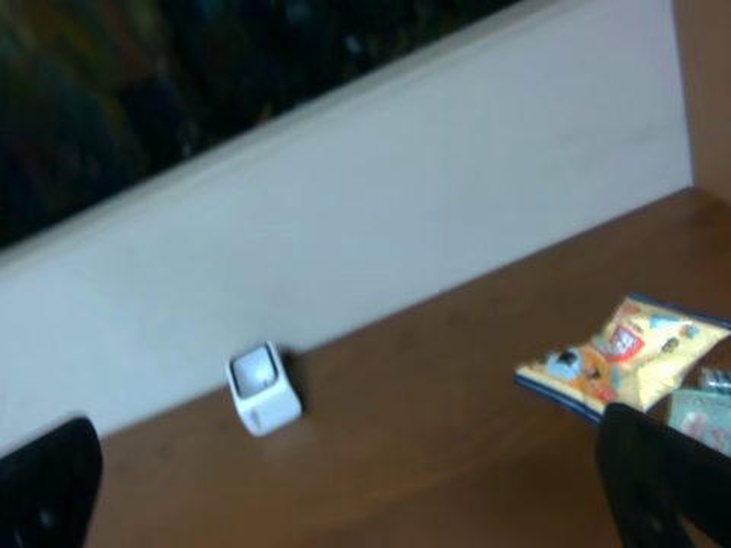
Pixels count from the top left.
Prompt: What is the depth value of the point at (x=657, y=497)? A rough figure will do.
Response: 8 centimetres

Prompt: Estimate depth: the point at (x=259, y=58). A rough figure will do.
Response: 77 centimetres

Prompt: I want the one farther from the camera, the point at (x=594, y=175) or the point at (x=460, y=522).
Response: The point at (x=594, y=175)

